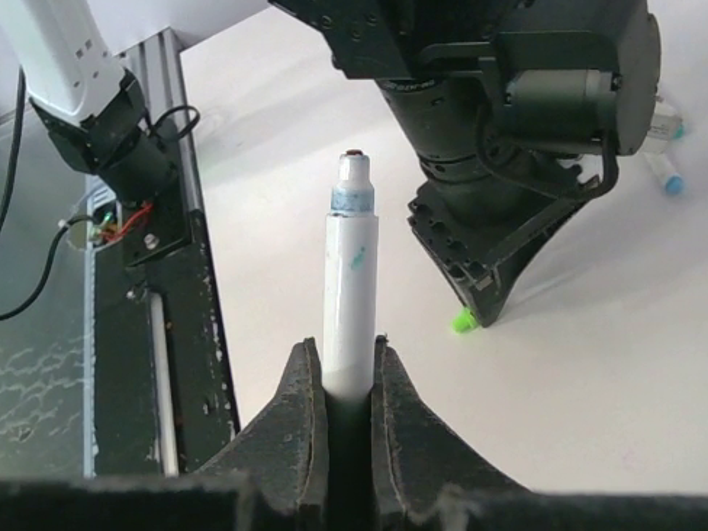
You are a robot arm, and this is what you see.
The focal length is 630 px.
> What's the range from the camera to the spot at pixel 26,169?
Around 77.2 cm.
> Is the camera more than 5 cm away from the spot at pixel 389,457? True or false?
True
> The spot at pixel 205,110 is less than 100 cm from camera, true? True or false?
True
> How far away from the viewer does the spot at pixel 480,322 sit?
The depth is 42.4 cm.
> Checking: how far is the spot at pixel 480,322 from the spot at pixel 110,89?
It's about 36.7 cm.
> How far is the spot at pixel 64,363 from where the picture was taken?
It's about 55.3 cm away.
